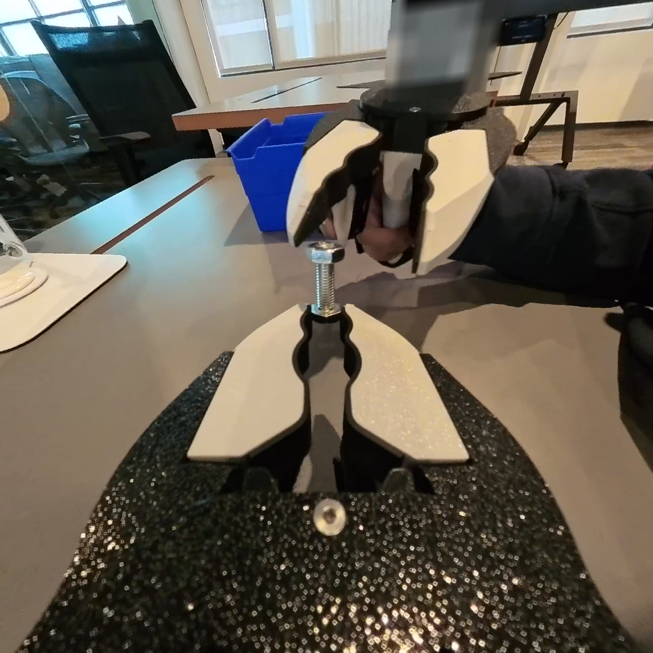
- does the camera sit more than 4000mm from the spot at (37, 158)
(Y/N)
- N
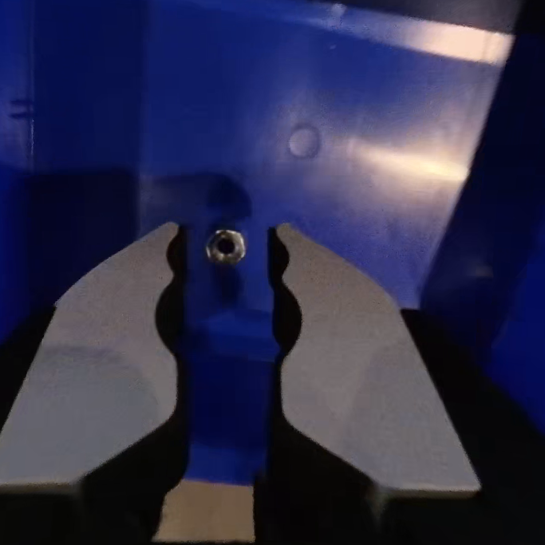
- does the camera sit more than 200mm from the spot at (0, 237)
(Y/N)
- N
